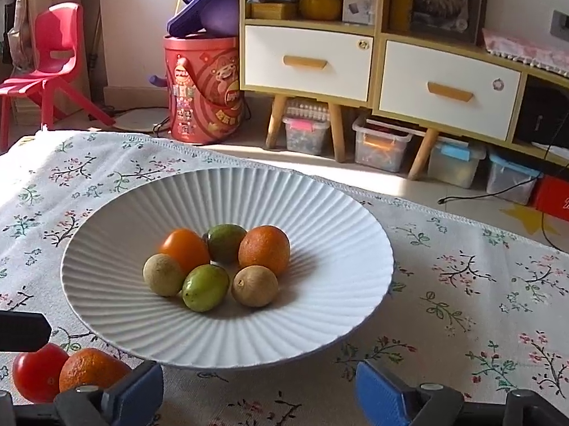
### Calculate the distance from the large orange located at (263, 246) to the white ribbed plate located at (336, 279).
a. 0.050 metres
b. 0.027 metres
a

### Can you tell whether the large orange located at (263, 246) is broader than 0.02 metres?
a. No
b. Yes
b

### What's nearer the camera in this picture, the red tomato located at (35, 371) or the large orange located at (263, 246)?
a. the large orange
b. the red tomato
b

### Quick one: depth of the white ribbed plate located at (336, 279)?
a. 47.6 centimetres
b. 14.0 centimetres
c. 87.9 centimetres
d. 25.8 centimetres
d

